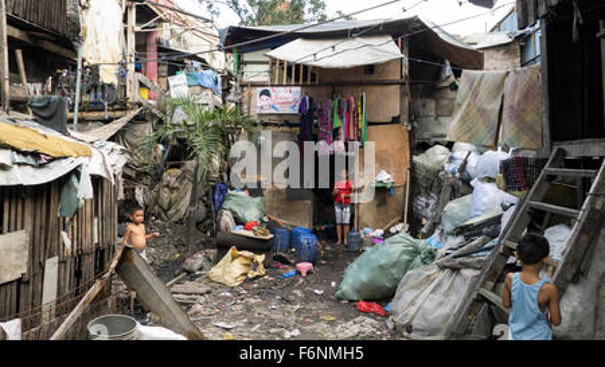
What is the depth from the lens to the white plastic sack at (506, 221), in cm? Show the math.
Edge pixels: (515, 205), (499, 234)
True size across the view ~ 41.8 cm
Size in pixels = sqrt((515 - 499)**2 + (234 - 205)**2) = 33 px
Focal length ~ 370 px
Distance = focal length * true size / size in pixels = 370 * 41.8 / 33 = 468.7 cm
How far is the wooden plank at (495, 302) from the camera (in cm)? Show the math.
Edge pixels: (479, 289), (509, 310)
True size across the view ~ 34.7 cm
Size in pixels = sqrt((509 - 479)**2 + (310 - 289)**2) = 37 px
Distance = focal length * true size / size in pixels = 370 * 34.7 / 37 = 347.0 cm
